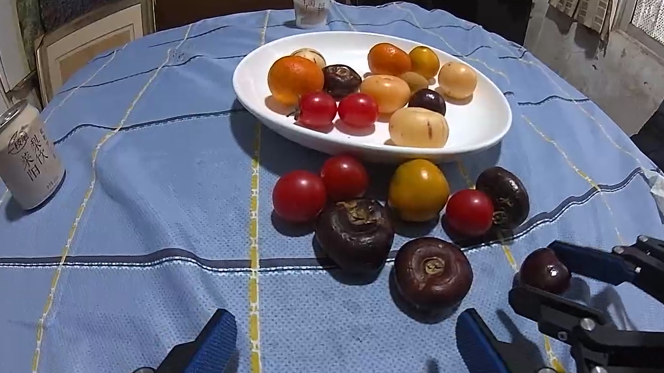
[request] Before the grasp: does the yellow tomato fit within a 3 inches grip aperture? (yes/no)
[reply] Yes
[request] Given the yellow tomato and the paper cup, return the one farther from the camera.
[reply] The paper cup
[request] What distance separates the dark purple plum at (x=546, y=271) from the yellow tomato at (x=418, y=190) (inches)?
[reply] 3.5 inches
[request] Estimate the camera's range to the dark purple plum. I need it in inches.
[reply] 5.7 inches
